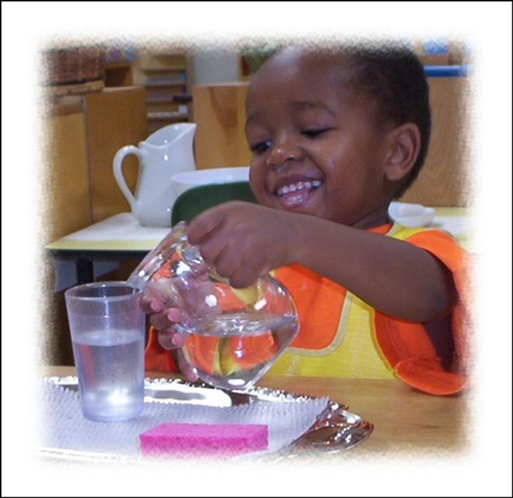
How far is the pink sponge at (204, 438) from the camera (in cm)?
117.9
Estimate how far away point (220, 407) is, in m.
1.28
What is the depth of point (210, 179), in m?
2.52
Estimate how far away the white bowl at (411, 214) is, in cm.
243.0
